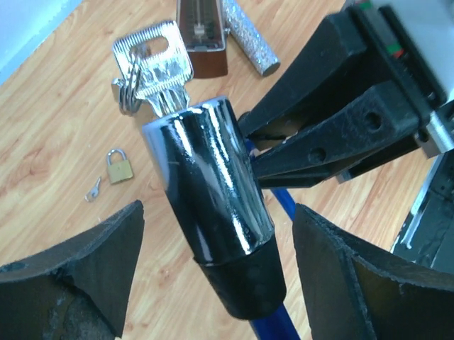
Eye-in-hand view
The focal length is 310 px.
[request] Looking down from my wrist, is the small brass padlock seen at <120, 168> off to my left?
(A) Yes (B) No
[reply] A
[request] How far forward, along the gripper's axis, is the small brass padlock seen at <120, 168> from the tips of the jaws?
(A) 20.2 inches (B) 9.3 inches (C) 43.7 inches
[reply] B
